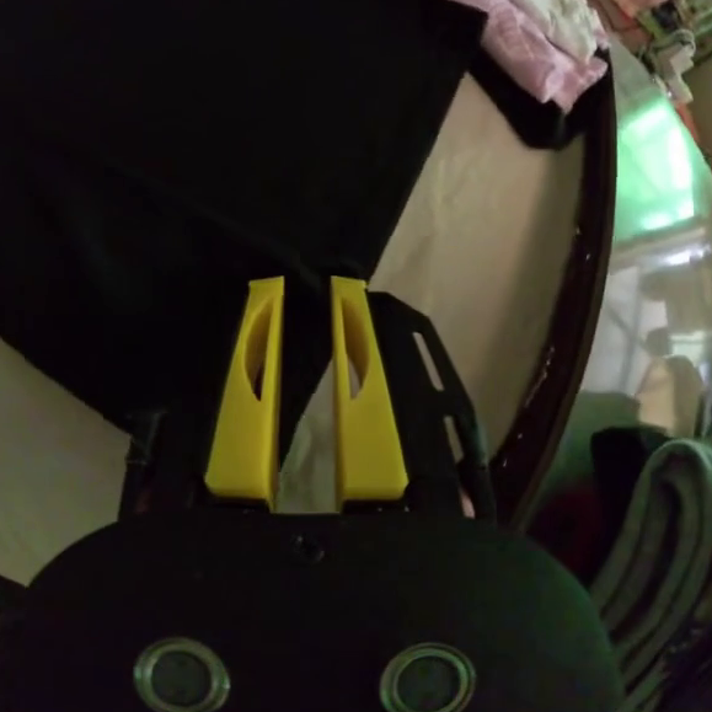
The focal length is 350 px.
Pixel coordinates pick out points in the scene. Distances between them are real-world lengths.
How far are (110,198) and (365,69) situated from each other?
0.794 feet

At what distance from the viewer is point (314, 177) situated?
0.23m

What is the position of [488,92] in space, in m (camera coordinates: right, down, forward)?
(0.152, -0.263, 0.282)

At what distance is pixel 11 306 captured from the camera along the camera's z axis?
0.17m

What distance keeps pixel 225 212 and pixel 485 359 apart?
236mm

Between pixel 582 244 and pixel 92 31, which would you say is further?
pixel 582 244

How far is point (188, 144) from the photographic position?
0.644ft

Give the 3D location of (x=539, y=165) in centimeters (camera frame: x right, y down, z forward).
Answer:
(20.3, -18.9, 30.7)

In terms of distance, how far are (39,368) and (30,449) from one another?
65 millimetres

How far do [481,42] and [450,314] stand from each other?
29.5 centimetres

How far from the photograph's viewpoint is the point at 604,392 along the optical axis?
25.7 centimetres

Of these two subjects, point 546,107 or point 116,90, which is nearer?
point 116,90

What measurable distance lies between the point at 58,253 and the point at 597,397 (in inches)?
16.81

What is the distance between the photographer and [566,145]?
0.32 m

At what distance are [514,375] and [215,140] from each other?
312 millimetres

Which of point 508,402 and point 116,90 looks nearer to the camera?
point 116,90

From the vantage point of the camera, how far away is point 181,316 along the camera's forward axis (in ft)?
0.69

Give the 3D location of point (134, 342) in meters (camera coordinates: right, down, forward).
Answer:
(-0.148, -0.004, 0.204)

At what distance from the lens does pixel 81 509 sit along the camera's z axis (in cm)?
19.5

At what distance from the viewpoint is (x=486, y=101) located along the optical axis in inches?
11.20

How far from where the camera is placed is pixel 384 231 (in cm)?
25.0
